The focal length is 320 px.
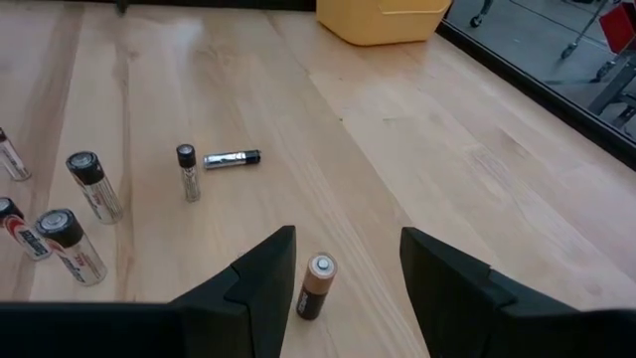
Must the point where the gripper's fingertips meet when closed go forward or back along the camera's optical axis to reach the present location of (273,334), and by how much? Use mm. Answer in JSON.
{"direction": "back", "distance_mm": 34}

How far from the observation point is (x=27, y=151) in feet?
0.750

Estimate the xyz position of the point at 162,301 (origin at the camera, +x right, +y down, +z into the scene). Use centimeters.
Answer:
(-8.5, 6.5, 17.2)

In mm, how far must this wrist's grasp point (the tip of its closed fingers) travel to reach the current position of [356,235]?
120

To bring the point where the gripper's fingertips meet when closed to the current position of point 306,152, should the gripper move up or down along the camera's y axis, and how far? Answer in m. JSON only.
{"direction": "up", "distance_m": 0.044}

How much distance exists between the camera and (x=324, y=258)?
152mm

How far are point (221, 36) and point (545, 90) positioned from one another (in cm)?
43.3

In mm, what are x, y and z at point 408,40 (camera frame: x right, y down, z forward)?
(139, -221, 501)

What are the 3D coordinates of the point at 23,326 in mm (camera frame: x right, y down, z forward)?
(-32, 16, 35)

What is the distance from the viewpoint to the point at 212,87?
327 mm

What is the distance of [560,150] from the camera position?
358 mm

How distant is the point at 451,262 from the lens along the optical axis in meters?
0.077

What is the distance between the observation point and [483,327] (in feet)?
0.203

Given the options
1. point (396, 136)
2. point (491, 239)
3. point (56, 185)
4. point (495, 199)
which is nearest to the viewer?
point (56, 185)

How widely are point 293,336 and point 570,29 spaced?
196.13 inches

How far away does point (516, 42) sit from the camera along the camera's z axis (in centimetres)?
334.7

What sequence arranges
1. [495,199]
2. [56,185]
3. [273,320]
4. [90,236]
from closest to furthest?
[273,320]
[90,236]
[56,185]
[495,199]

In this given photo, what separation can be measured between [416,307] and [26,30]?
46.9 cm

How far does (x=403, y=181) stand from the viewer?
27.6 cm

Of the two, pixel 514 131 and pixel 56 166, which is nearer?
pixel 56 166

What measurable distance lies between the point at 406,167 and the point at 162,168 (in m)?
0.202

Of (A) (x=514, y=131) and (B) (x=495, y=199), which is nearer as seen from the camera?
(B) (x=495, y=199)

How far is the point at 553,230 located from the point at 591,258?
0.031 metres

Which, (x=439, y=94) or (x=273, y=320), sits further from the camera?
(x=439, y=94)

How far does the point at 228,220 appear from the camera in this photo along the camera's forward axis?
217mm

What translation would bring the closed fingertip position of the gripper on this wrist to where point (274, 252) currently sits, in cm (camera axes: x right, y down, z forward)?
(-2.2, -0.1, -2.8)

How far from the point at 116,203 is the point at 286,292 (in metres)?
0.162
